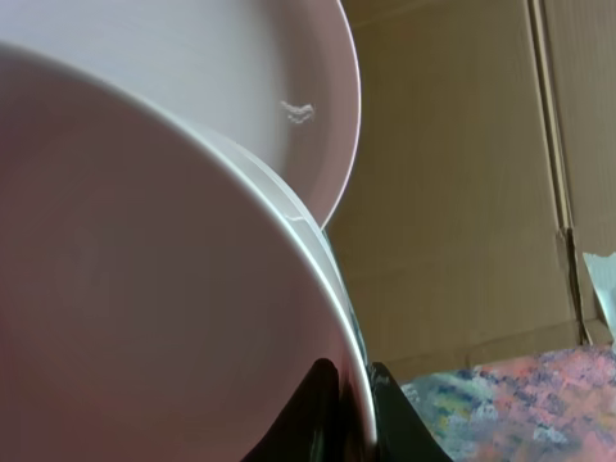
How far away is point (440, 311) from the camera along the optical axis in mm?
692

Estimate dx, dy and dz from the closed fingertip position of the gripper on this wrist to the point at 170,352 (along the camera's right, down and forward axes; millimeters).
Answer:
(-49, 2, 32)

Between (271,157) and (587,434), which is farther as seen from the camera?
(587,434)

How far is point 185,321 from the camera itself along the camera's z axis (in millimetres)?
124

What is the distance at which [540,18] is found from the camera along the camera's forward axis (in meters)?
0.535

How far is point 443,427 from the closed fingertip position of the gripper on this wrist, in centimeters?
79.9

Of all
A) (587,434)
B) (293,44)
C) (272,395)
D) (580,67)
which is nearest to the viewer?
(272,395)

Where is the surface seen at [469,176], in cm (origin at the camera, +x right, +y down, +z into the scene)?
(24.6, -8.4, 61.6)

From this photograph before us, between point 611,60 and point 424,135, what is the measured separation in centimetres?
27.4

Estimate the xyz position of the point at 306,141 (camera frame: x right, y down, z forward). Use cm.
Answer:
(0.0, -3.9, 18.5)

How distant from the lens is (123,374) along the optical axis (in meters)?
0.129

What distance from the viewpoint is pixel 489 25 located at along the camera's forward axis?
54.9 centimetres

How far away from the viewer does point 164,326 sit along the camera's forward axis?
0.412ft

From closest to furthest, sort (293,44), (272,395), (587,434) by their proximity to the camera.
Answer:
1. (272,395)
2. (293,44)
3. (587,434)

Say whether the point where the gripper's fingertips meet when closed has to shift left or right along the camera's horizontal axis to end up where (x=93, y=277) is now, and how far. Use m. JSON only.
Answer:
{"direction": "left", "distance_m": 0.070}

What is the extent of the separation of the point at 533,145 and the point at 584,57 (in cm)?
13.4

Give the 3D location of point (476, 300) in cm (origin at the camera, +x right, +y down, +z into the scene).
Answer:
(28.4, 11.8, 67.6)

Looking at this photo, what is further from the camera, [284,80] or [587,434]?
[587,434]

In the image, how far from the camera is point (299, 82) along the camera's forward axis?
0.180 metres

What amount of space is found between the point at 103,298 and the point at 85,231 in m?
0.020

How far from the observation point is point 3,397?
0.125 metres

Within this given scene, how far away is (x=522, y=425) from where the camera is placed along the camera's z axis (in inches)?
29.34

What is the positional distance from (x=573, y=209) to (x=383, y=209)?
0.294m

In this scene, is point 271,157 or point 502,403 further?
point 502,403

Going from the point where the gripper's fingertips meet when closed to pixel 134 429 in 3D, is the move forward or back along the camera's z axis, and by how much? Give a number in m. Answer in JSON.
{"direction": "forward", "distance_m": 0.034}

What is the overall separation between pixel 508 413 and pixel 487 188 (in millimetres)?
440

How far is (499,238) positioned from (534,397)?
32.7cm
